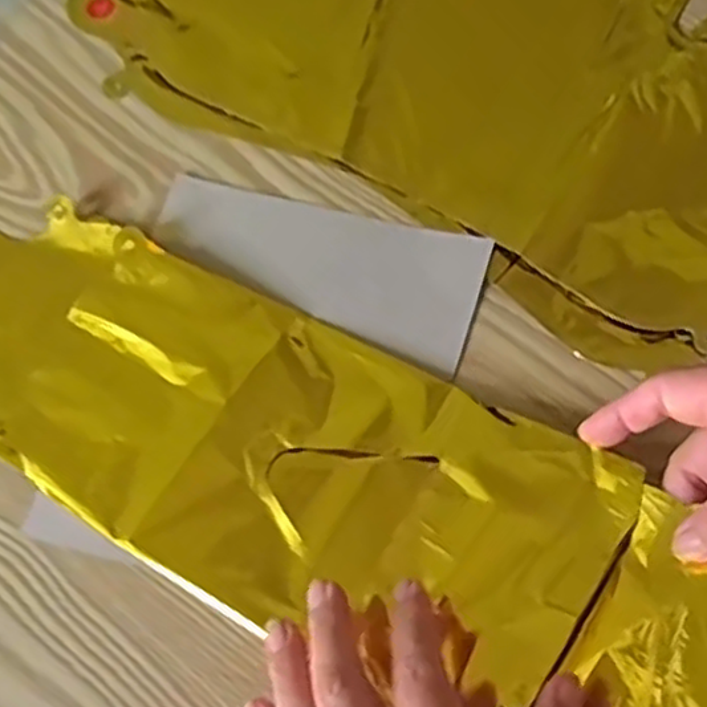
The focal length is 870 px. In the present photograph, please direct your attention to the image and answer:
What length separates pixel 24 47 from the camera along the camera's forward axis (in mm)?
551

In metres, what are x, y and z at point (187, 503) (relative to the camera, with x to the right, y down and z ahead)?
(-0.071, 0.068, 0.396)

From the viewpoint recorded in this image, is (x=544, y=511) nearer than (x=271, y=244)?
Yes

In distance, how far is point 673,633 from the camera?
0.299m

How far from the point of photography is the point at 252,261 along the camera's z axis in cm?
45.1

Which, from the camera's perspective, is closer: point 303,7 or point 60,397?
point 60,397

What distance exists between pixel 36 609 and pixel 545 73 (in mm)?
359

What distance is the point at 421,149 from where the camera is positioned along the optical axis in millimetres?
464

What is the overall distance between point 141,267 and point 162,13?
0.161 meters

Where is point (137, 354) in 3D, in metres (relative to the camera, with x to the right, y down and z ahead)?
(-0.096, 0.005, 0.434)

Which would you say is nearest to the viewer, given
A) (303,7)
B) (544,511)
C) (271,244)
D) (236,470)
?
(544,511)

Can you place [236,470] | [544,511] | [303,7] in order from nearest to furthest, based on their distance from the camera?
[544,511], [236,470], [303,7]

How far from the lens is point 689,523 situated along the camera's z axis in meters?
0.304

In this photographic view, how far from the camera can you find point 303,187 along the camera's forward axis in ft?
1.536

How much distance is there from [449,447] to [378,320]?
7.7 centimetres

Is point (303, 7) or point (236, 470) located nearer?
point (236, 470)

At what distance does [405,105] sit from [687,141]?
5.64 inches

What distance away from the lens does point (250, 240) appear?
45.8cm

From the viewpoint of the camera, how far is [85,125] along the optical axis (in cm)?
51.6

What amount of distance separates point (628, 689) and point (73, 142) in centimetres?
39.2

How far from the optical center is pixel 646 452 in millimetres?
360

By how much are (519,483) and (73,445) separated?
20.4cm

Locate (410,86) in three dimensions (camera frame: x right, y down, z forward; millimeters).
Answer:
(34, -131, 481)
